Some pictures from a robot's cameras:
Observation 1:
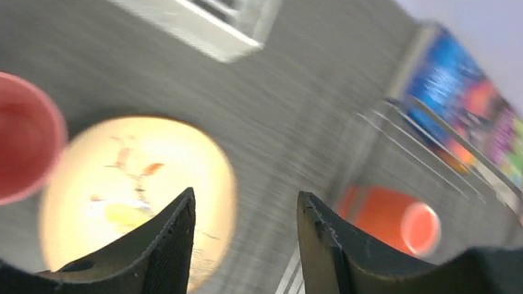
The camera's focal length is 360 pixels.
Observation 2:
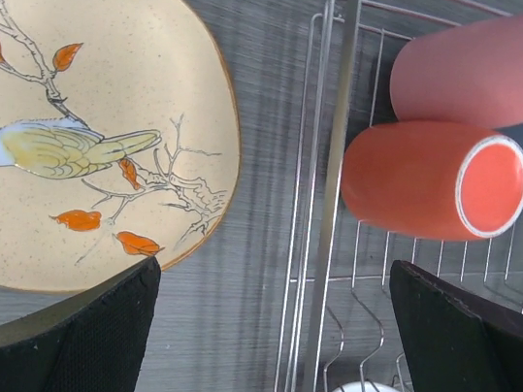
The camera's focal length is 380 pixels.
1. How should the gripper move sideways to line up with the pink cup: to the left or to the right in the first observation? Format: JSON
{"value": "left"}
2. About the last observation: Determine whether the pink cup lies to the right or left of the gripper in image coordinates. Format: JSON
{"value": "right"}
